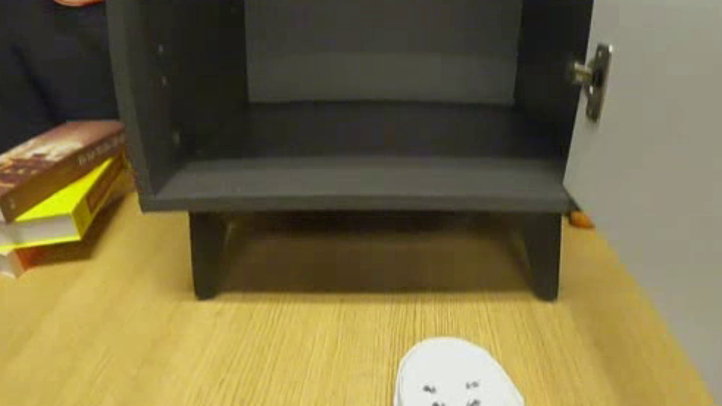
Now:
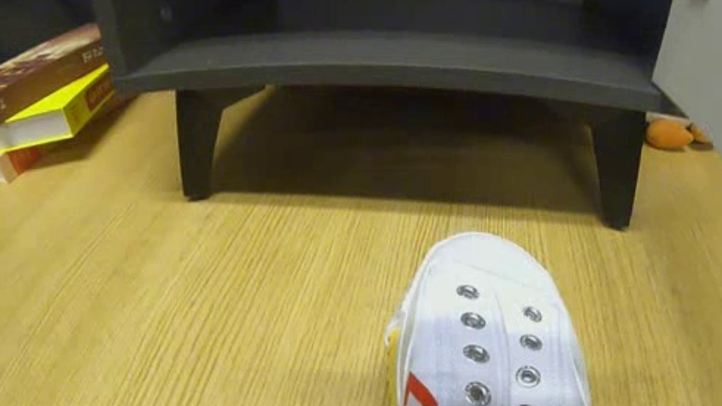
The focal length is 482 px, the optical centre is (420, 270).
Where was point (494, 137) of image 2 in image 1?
[443, 232]
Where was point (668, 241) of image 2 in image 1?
[589, 305]
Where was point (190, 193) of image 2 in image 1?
[200, 293]
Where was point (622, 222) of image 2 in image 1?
[552, 296]
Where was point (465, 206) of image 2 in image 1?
[426, 294]
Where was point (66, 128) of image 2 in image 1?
[75, 231]
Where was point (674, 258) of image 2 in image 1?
[595, 317]
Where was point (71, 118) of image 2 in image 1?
[78, 221]
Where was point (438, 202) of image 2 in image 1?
[405, 292]
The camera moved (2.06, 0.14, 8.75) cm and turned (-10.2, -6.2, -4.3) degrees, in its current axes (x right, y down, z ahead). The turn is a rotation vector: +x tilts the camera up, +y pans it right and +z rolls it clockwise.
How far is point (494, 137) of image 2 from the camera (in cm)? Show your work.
Match in image 1: (443, 232)
Lens distortion: too large to triangulate
Depth ~ 40.7 cm
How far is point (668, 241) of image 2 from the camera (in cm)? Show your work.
Match in image 1: (589, 305)
Lens distortion: too large to triangulate
Depth ~ 31.9 cm
